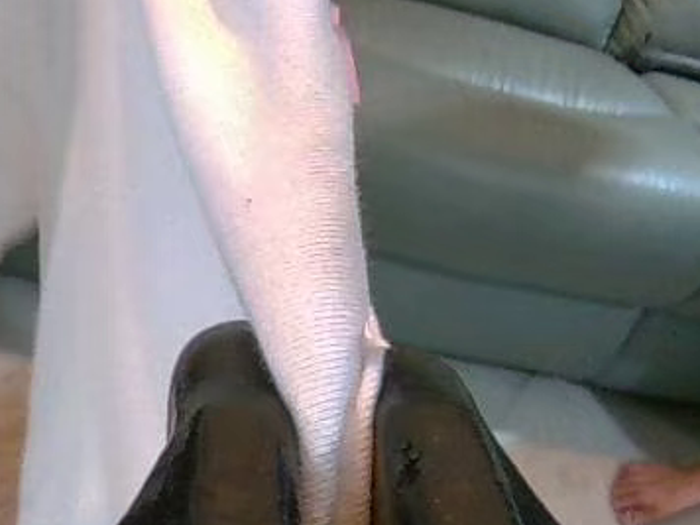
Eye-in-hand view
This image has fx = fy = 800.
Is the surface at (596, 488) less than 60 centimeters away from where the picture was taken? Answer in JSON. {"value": false}
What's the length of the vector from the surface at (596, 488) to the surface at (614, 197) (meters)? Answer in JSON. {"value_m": 0.469}
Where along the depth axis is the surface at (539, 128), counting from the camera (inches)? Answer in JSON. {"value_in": 38.8}
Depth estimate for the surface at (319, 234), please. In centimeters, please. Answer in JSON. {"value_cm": 8.2}
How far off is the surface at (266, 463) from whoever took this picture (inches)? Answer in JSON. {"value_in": 2.5}
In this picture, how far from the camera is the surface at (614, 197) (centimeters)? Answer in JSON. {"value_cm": 98.8}
